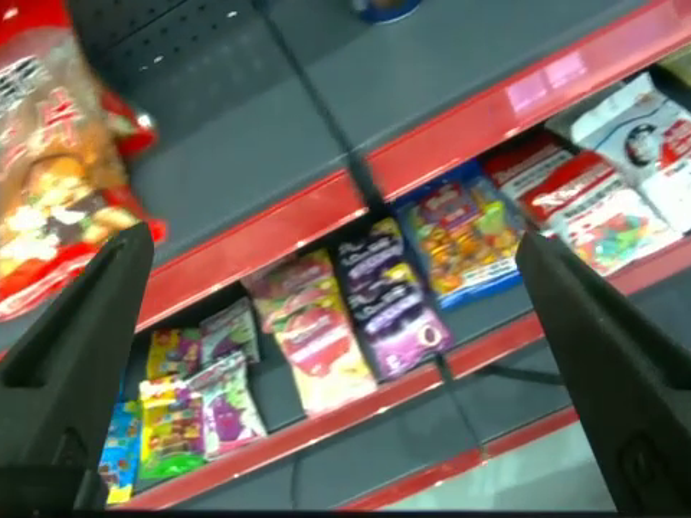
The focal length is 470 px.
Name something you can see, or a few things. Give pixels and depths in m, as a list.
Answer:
- sweet packets (363, 311): 0.743 m

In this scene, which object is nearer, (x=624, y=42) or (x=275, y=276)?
(x=624, y=42)

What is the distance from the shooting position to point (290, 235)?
37.1cm

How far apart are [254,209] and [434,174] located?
0.456ft

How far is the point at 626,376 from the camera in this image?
0.091 metres

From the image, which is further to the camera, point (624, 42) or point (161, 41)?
point (161, 41)

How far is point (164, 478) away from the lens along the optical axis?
2.297ft

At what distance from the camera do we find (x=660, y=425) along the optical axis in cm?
8.2

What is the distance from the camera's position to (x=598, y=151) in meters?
0.731

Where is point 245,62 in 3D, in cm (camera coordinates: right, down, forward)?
(-10.5, -20.4, 49.1)

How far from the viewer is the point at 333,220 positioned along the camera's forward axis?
0.373m

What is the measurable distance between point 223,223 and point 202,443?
478 millimetres

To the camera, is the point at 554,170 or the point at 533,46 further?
the point at 554,170

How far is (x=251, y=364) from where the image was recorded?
762mm

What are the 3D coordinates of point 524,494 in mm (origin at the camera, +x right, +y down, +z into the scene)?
(349, 463, 960)

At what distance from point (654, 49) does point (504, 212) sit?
0.393 metres

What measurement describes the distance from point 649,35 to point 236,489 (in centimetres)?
104.7

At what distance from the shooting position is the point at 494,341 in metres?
0.681
